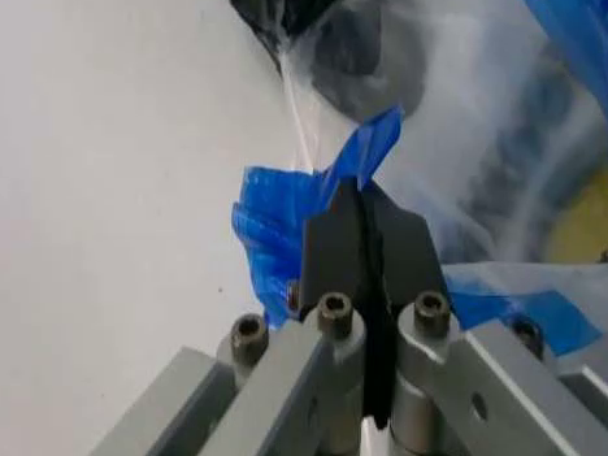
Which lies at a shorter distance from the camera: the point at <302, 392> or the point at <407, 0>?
The point at <302, 392>.
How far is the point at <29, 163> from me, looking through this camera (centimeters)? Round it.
27cm.
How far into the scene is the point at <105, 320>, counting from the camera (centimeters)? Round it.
26cm.
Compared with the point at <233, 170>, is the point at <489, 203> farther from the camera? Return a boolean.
False
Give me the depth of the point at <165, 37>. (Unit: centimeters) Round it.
25cm.
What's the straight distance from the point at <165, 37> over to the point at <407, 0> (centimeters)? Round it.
14cm.
